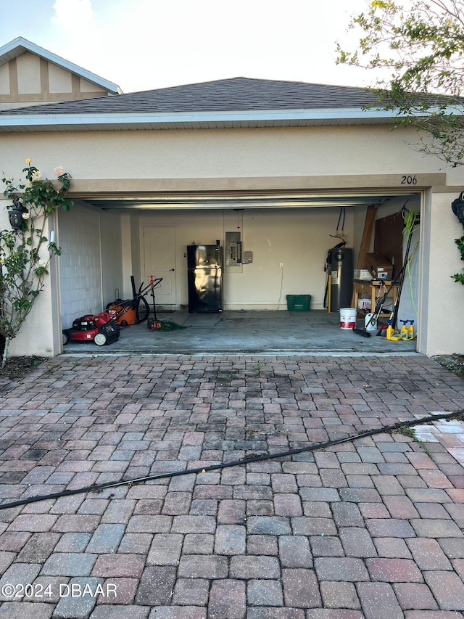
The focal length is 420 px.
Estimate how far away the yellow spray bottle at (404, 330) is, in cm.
631.6
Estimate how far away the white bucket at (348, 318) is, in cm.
721.5
